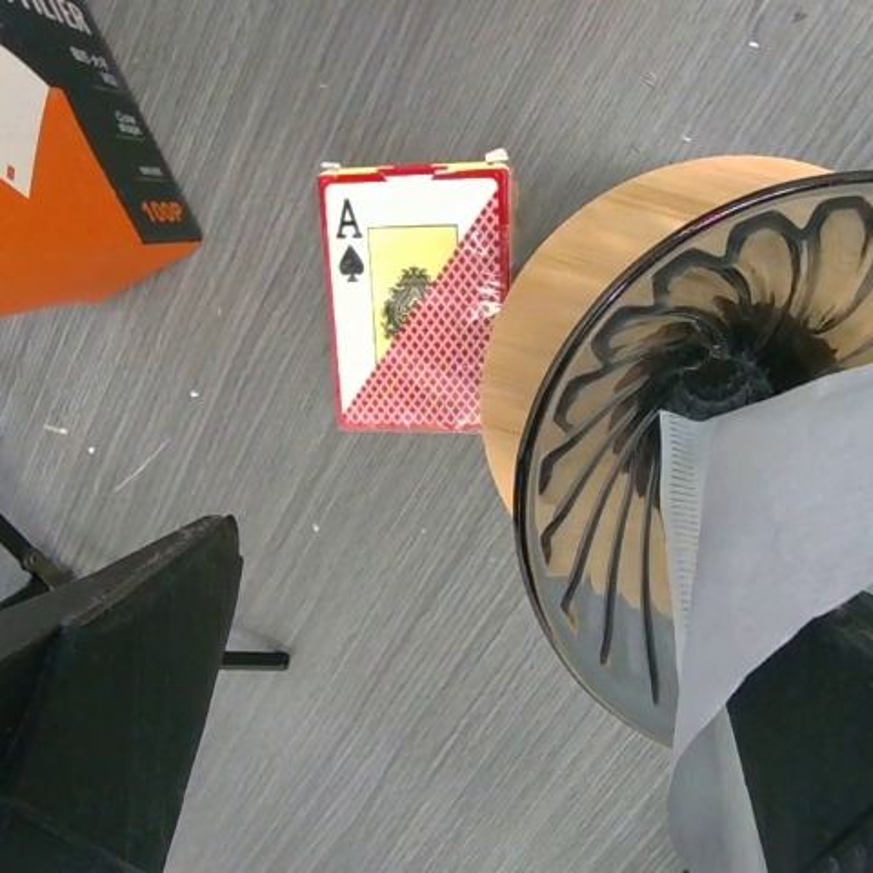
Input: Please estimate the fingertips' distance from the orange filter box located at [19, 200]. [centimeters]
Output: 15.6 cm, roughly.
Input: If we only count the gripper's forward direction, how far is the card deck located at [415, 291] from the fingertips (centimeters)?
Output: Looks like 13.2 cm.
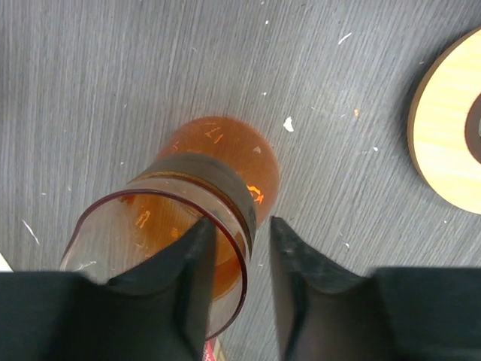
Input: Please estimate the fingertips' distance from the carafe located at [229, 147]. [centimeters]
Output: 7.5 cm, roughly.
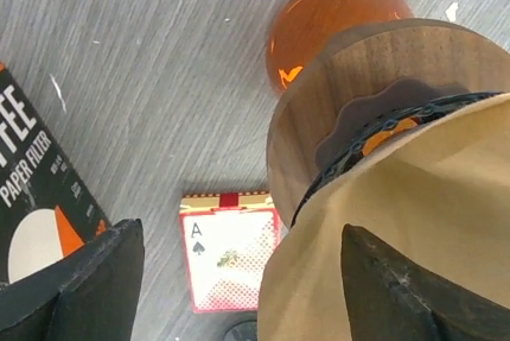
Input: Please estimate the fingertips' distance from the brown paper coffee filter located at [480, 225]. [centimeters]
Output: 7.5 cm, roughly.
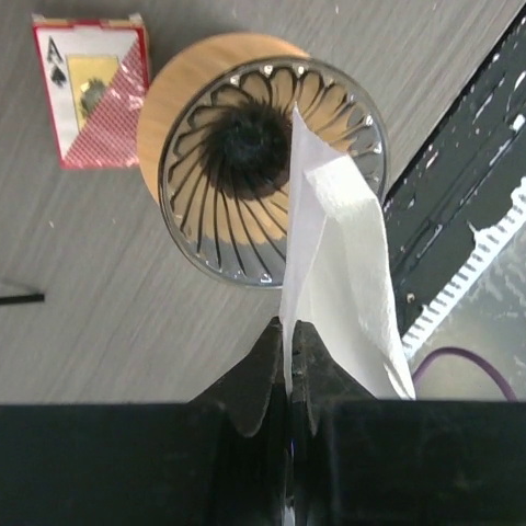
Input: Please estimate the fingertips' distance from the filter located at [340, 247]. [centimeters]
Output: 3.0 cm, roughly.
